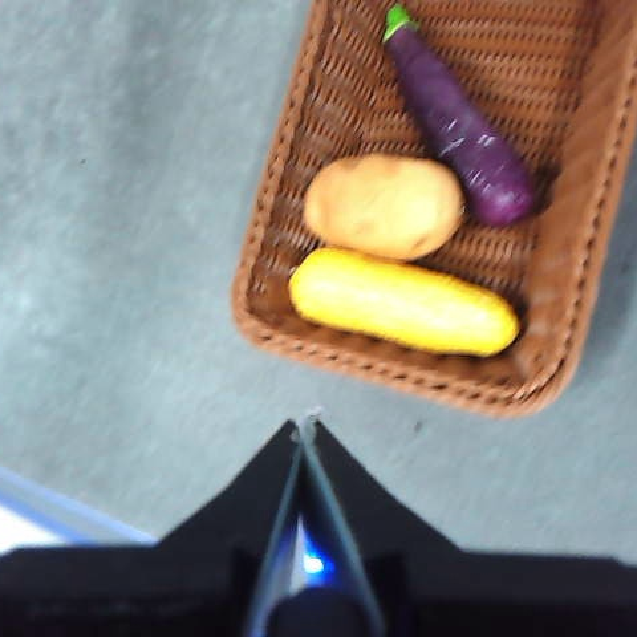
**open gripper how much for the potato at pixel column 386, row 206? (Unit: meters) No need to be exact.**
0.05 m

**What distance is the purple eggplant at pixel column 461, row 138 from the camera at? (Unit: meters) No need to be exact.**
0.33 m

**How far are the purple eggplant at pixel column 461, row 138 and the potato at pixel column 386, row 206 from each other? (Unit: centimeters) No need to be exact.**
6 cm

